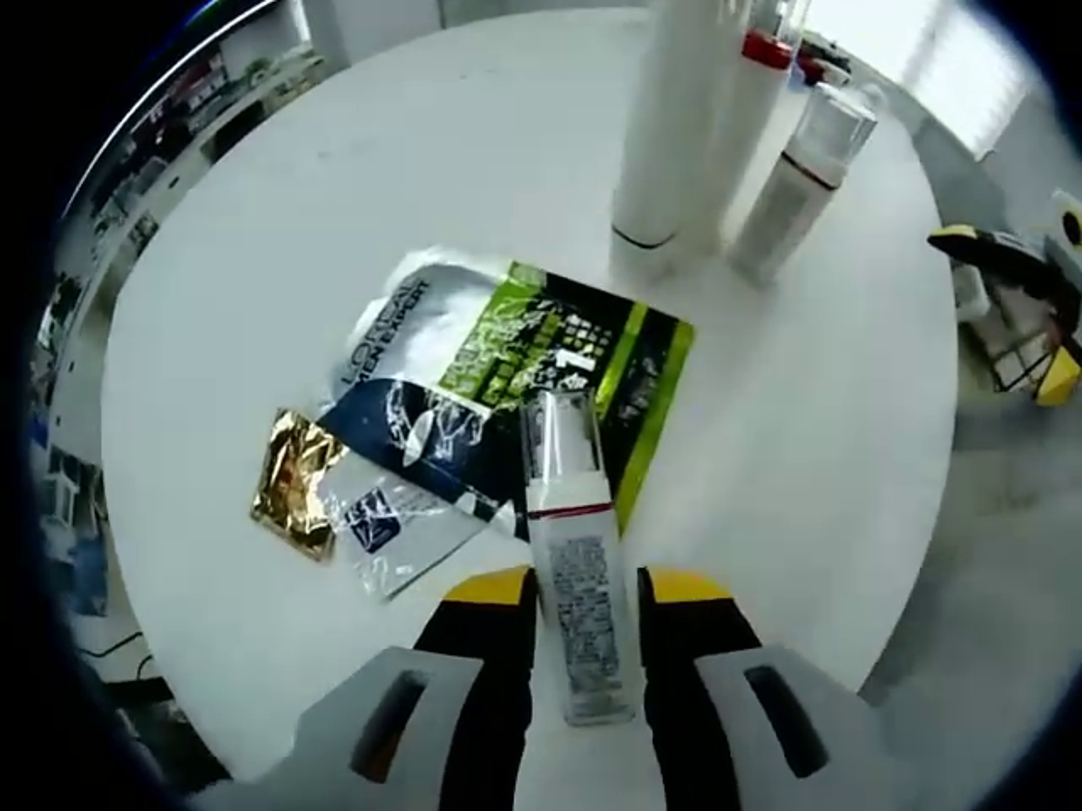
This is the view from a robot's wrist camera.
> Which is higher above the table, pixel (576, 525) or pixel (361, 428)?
pixel (576, 525)
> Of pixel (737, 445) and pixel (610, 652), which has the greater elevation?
pixel (610, 652)
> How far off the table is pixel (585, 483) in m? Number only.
0.031
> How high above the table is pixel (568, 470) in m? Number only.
0.030
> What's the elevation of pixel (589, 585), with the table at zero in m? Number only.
0.031
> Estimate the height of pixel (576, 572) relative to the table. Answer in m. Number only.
0.031
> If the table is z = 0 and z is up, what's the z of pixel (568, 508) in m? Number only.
0.032
